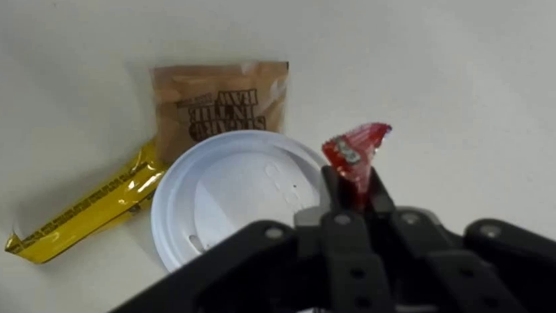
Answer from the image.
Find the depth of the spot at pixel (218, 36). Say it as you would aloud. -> Two hundred twenty-four millimetres.
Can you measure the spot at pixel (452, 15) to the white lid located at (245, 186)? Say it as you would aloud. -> One hundred twenty-two millimetres.
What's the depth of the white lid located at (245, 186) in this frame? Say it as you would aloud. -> Two hundred thirty-four millimetres.
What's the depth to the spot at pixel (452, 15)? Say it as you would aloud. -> Two hundred nineteen millimetres.
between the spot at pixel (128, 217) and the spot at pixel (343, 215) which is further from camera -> The spot at pixel (128, 217).
